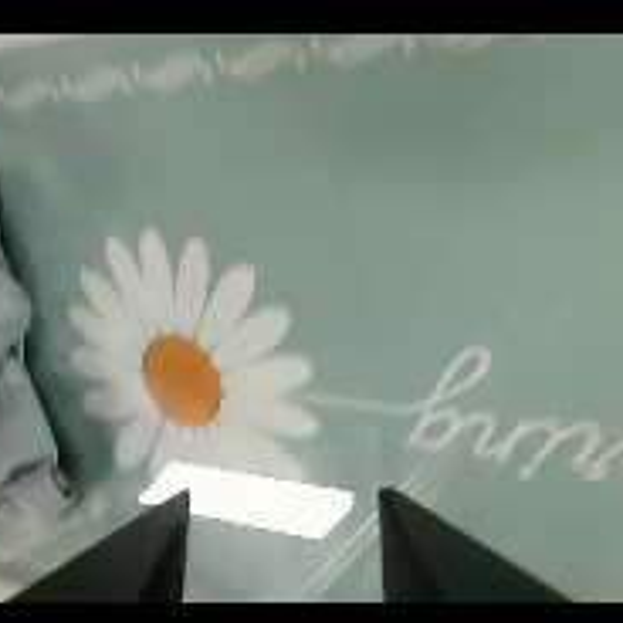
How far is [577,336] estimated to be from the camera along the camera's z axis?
0.23 meters

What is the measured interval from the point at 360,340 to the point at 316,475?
62 millimetres

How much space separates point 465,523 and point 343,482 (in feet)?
0.15

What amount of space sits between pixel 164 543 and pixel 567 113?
0.15 meters

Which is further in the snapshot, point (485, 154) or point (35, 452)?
point (35, 452)

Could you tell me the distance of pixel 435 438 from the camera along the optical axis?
26.1 centimetres

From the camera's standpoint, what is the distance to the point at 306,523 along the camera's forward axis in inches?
11.89

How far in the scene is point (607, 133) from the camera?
207 mm

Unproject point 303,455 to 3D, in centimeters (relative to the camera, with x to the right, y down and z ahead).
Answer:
(-0.3, 5.5, 29.2)

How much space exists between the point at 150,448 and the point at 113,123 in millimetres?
138

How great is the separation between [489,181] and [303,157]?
0.06 metres

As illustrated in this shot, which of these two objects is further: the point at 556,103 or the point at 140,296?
the point at 140,296

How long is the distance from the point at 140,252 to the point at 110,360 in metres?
0.06

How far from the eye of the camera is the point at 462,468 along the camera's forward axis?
259mm

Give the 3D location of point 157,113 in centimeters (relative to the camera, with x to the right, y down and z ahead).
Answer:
(-5.5, -7.0, 27.8)

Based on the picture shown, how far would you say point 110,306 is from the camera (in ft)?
1.05

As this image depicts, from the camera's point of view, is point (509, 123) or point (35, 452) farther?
point (35, 452)

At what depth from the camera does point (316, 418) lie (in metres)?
0.28

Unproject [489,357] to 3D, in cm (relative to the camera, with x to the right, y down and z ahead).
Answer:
(5.5, 1.4, 24.2)

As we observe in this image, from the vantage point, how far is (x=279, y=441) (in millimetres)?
296

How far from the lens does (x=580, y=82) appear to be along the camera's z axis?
0.679 feet
